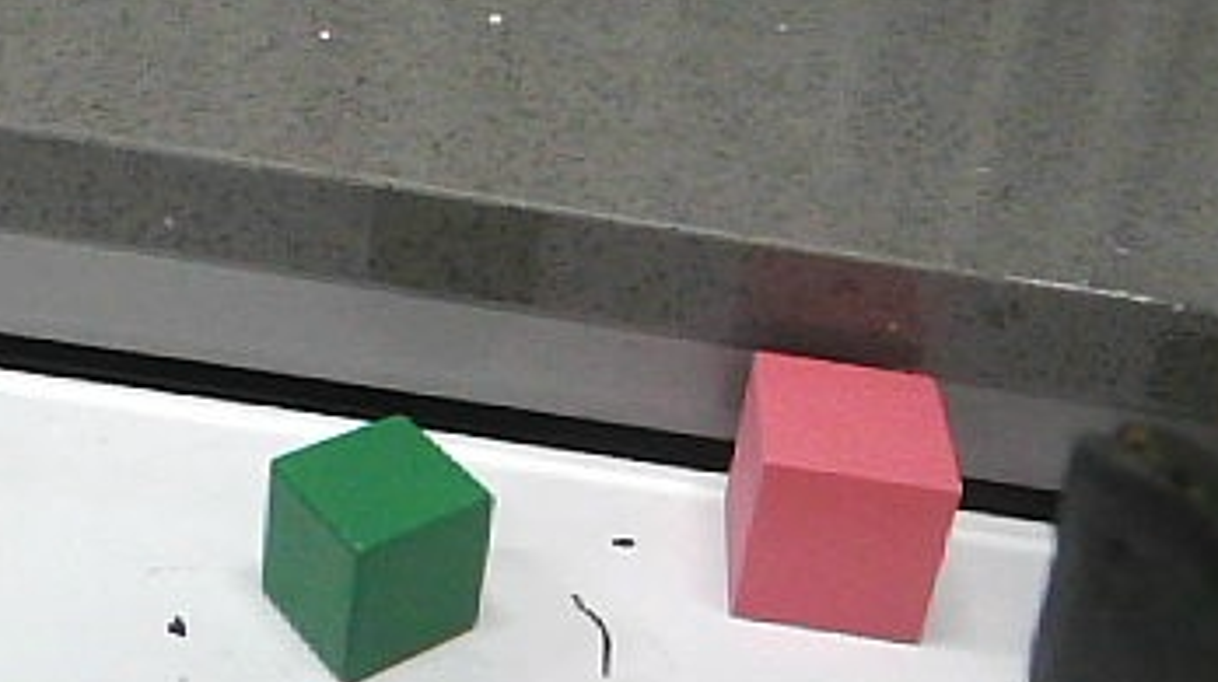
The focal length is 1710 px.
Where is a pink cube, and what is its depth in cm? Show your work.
Pixel: (845, 498)
Edges: (824, 626), (862, 370)
Span in the image = sqrt((862 - 824)^2 + (626 - 370)^2) = 259 px
Real span: about 8.0 cm
Depth = focal length * real span / span in the image = 1710 * 8.0 / 259 = 52.8 cm
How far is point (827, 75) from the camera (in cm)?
68.9
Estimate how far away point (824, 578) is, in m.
0.525
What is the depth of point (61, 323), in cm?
60.1
